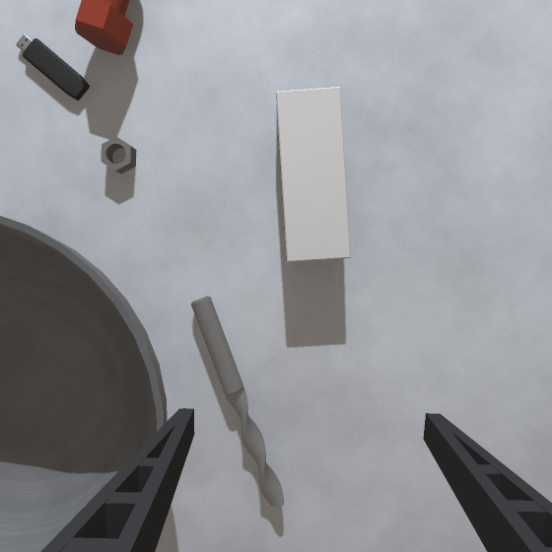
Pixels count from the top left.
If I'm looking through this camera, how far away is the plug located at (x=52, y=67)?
Seen from the camera, the plug located at (x=52, y=67) lies at a depth of 222 millimetres.
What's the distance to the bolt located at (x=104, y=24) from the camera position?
Seen from the camera, the bolt located at (x=104, y=24) lies at a depth of 201 millimetres.
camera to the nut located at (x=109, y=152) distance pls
The nut located at (x=109, y=152) lies at roughly 224 millimetres from the camera.
